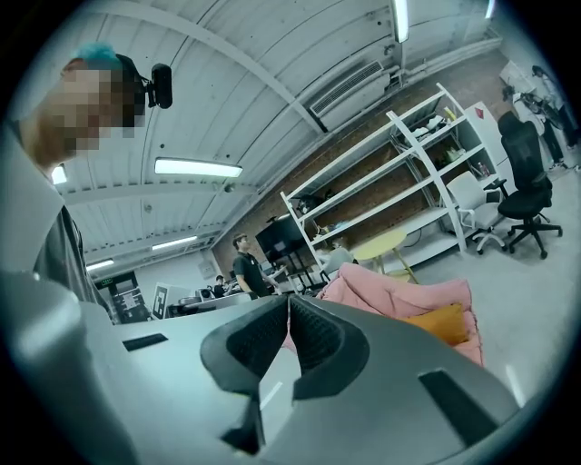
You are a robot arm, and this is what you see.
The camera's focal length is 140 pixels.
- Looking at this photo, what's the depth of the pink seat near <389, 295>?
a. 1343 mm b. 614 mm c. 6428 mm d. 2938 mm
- b. 614 mm
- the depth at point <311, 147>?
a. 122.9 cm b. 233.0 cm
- b. 233.0 cm
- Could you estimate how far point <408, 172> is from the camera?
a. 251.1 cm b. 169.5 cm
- b. 169.5 cm
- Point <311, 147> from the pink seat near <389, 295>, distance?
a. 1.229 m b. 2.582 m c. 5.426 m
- b. 2.582 m
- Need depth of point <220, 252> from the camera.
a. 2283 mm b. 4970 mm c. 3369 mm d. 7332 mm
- b. 4970 mm
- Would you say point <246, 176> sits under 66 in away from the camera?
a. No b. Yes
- a. No
